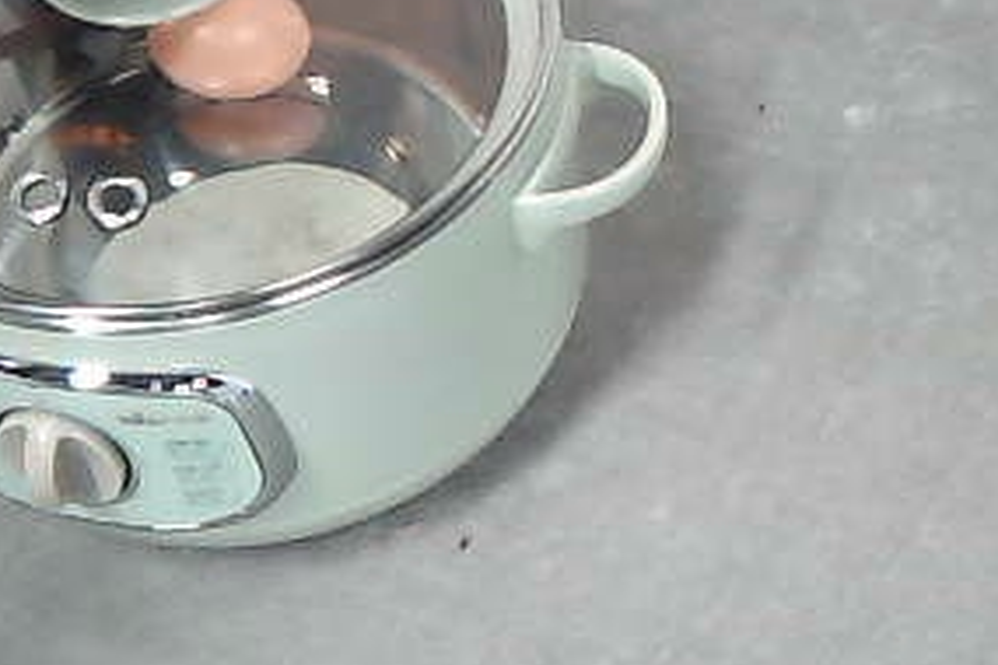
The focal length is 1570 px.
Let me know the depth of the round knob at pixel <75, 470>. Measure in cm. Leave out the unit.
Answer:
46.5
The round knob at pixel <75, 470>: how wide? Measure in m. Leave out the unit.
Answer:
0.036
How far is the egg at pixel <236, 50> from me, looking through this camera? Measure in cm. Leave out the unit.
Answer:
54.8
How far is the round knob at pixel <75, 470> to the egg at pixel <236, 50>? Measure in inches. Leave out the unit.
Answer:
6.8
